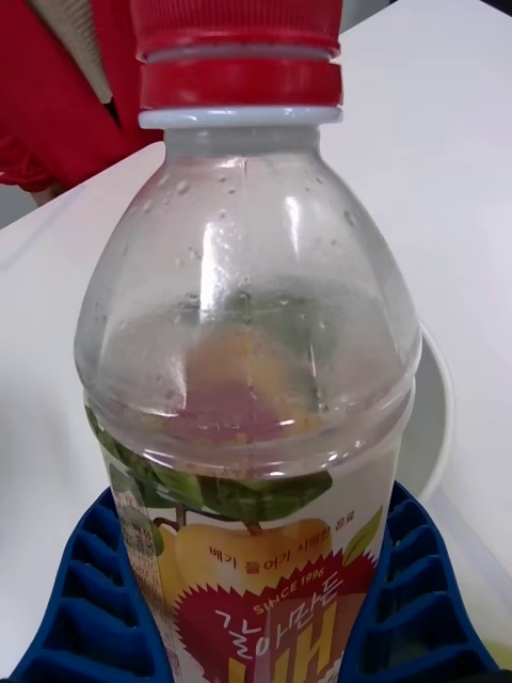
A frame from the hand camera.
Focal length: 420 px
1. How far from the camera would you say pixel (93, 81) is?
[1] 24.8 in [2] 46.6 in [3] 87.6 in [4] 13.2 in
1
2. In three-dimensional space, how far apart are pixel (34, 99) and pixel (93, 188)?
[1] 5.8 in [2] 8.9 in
1
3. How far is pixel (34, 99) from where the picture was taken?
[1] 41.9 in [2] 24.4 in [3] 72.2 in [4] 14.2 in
2
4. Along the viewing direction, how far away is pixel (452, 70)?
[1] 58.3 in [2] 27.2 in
2
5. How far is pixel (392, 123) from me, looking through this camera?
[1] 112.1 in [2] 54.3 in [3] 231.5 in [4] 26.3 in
4
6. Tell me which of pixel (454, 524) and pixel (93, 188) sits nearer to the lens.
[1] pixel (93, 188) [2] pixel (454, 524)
2
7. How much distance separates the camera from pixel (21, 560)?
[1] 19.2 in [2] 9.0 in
1
